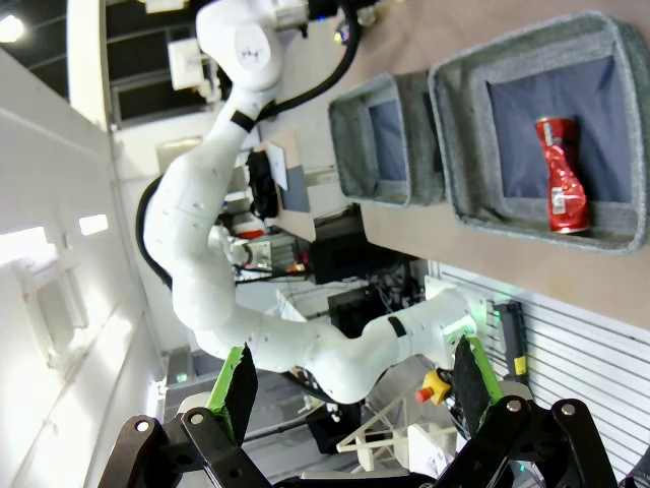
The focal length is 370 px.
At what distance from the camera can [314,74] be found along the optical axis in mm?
3209

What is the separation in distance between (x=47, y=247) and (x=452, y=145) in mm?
2991

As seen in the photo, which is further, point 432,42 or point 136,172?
point 136,172

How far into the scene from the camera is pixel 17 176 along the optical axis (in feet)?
6.566

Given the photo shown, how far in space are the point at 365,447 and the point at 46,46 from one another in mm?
6686

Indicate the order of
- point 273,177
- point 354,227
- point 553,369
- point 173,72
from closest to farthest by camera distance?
point 553,369 → point 354,227 → point 273,177 → point 173,72

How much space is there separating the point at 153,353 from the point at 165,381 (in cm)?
68.2

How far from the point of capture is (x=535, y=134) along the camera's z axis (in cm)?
39.5

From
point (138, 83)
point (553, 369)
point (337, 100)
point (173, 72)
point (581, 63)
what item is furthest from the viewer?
point (138, 83)

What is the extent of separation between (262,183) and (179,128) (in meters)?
4.095

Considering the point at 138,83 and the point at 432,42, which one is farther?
the point at 138,83

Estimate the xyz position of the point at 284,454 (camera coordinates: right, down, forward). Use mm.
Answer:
(-347, 1825, 3041)

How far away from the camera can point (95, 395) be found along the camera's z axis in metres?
2.510

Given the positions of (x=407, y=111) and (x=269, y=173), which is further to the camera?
(x=269, y=173)

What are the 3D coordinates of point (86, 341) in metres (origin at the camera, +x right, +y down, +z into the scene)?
(-2.035, 0.750, 2.700)

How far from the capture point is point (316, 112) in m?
3.378

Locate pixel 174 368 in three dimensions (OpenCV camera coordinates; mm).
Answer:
(-2122, 1632, 4858)

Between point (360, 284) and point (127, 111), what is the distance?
15.469 ft

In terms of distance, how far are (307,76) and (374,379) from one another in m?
3.351

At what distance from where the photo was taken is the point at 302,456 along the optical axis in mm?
3036

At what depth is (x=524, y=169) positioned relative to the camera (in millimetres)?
429

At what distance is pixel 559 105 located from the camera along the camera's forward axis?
1.137 ft

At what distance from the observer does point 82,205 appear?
133.97 inches
